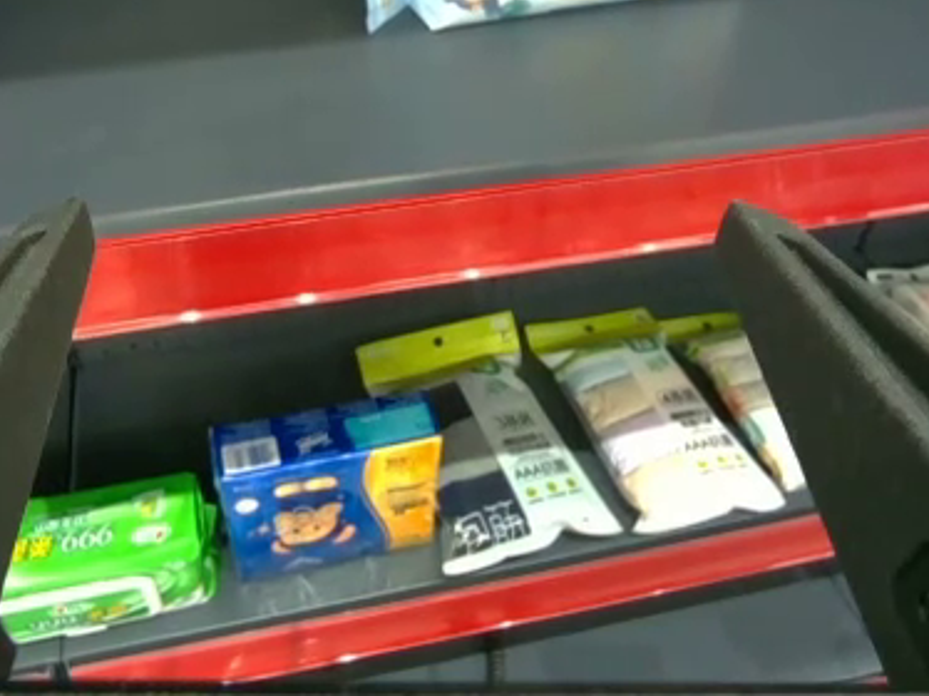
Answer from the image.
Which side of the frame should the arm head for if it wants to avoid the green wipes pack: left or right?

right

Sharing only one half of the picture, left or right, which half would mostly show the green wipes pack?

left

